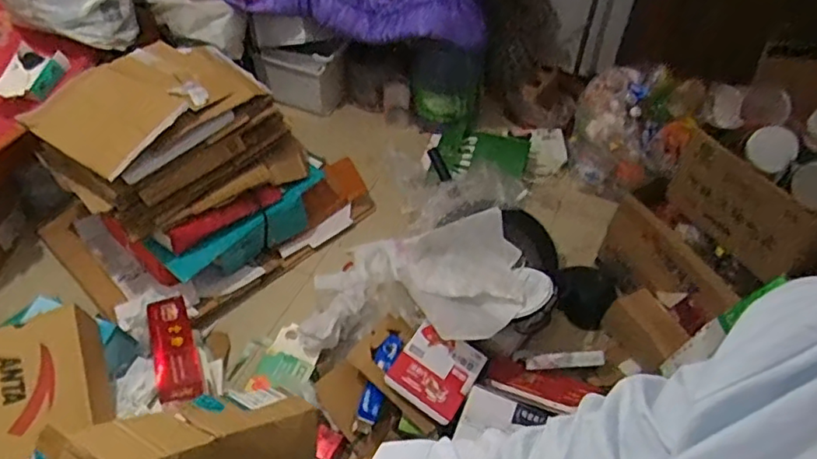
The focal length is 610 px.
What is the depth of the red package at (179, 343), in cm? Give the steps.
Opposite edges: (164, 299), (183, 401)
True size ~ 23.1 cm
Apparent size = sqrt((183 - 164)**2 + (401 - 299)**2) = 104 px
Distance from the camera = focal length * true size / apparent size = 610 * 23.1 / 104 = 135.5 cm
